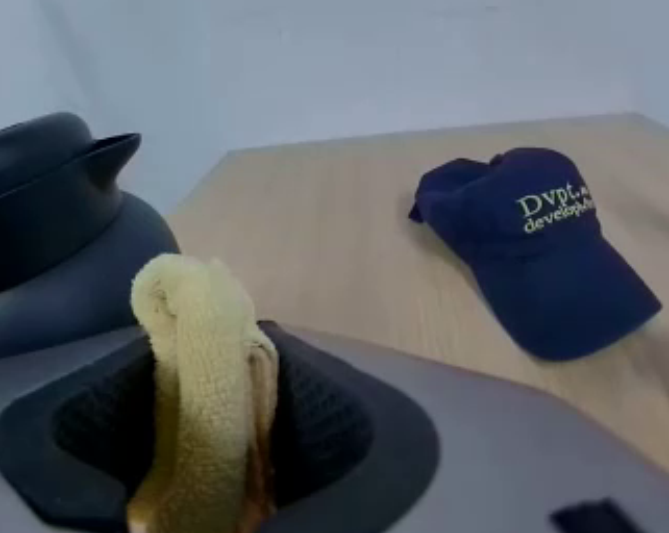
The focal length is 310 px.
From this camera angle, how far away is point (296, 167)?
1.923 ft

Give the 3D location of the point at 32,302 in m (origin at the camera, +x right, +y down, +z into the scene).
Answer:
(-0.093, 0.020, 0.074)

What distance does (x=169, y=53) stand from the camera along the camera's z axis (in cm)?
56.8

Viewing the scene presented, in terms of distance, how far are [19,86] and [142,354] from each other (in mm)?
1247

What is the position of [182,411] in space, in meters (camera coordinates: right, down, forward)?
(-0.038, 0.042, 0.081)

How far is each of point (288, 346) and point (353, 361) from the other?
0.019 metres

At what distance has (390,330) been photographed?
0.939 feet

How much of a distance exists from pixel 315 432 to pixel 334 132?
2.314ft

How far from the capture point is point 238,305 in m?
0.084

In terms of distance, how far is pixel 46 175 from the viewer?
0.070 m

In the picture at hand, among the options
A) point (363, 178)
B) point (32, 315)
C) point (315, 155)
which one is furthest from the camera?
point (315, 155)

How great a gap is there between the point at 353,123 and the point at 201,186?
14.65 inches

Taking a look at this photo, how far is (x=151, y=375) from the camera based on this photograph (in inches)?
3.25

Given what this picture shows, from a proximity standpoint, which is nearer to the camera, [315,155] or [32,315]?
[32,315]

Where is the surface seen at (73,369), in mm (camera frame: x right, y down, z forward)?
(-58, 30, 61)

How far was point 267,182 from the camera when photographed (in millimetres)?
547

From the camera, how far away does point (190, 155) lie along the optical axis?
0.746 m

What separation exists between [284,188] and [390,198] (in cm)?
17.6

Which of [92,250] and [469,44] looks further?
[469,44]

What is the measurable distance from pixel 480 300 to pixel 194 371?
0.277 meters

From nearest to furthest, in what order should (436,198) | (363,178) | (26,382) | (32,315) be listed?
(26,382) < (32,315) < (436,198) < (363,178)

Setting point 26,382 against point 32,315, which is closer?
point 26,382

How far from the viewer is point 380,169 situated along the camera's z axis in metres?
0.535
